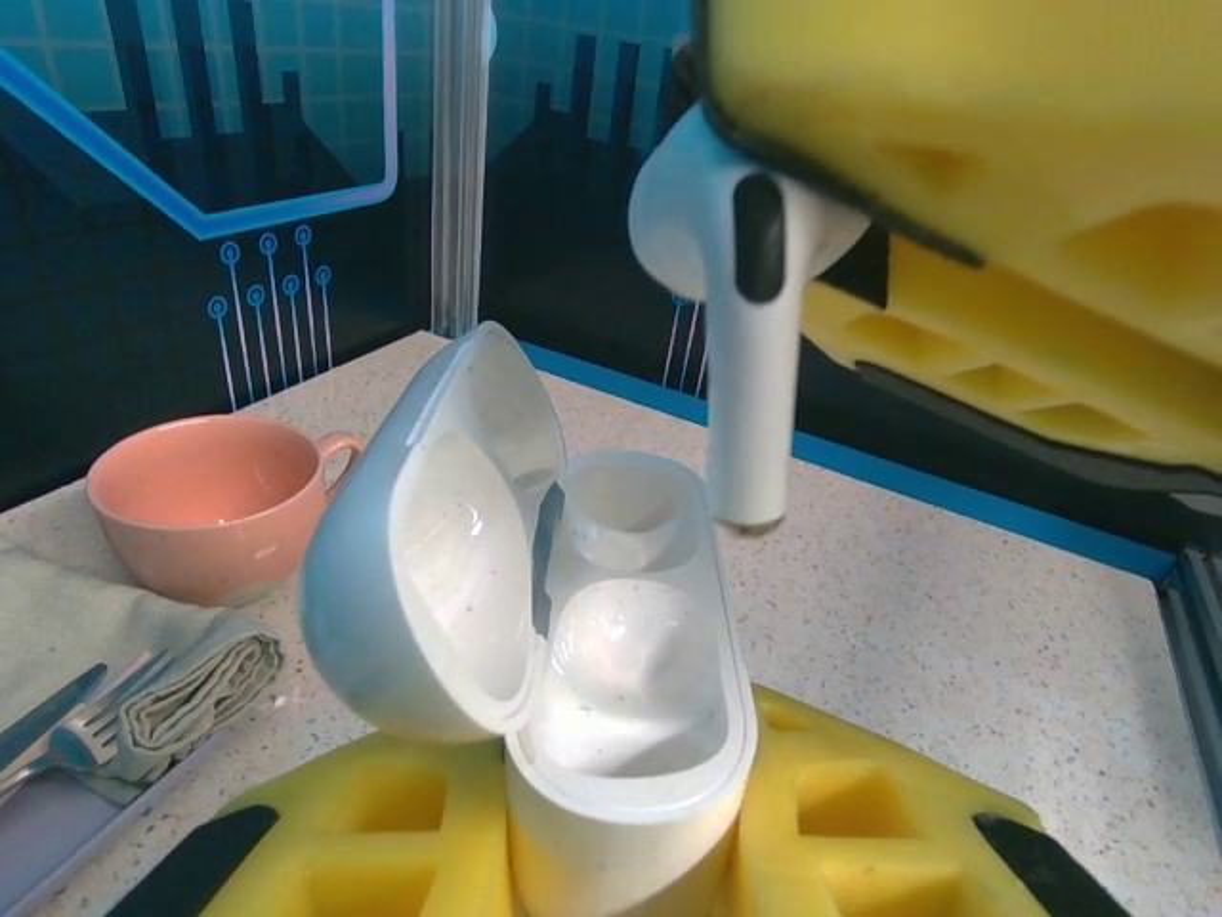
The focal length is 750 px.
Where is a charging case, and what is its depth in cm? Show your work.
Position in the image: (621, 767)
Opposite edges: (378, 429), (732, 827)
Size in the image = √((732 - 378)² + (827 - 429)²) = 533 px
Physical size ≈ 4.3 cm
Distance = focal length × physical size / size in the image = 750 × 4.3 / 533 = 6.1 cm
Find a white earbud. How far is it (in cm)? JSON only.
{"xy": [745, 325], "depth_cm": 5.0}
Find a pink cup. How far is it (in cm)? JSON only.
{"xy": [201, 501], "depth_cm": 45.2}
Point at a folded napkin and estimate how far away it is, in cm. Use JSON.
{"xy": [182, 694], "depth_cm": 32.1}
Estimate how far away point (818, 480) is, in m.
0.63
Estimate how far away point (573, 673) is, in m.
0.07
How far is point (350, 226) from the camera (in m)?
0.67
